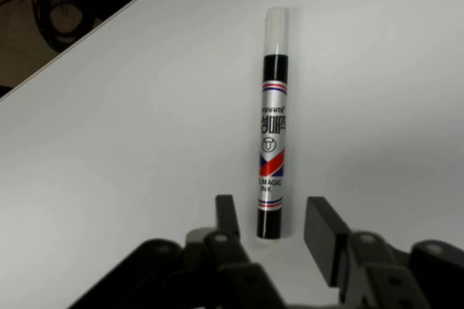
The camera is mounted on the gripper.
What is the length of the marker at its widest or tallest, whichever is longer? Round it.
about 15 cm
